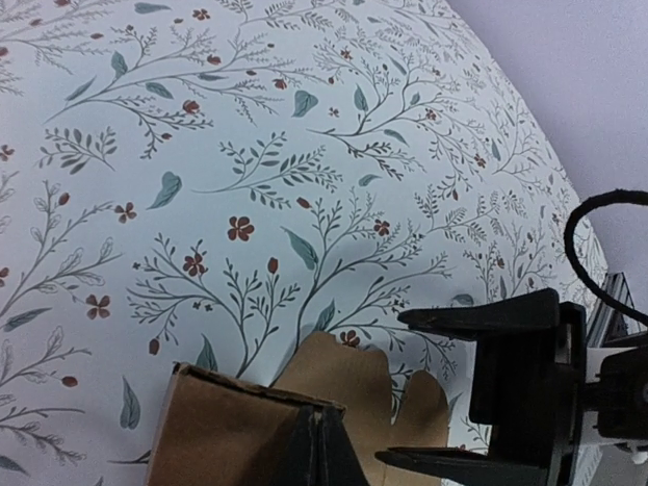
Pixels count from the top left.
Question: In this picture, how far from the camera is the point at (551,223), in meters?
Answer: 0.399

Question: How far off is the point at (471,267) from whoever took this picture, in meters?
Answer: 0.290

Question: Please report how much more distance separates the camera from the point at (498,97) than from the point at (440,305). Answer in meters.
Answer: 0.194

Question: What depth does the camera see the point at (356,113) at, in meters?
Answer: 0.288

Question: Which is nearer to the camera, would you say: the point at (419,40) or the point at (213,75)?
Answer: point at (213,75)

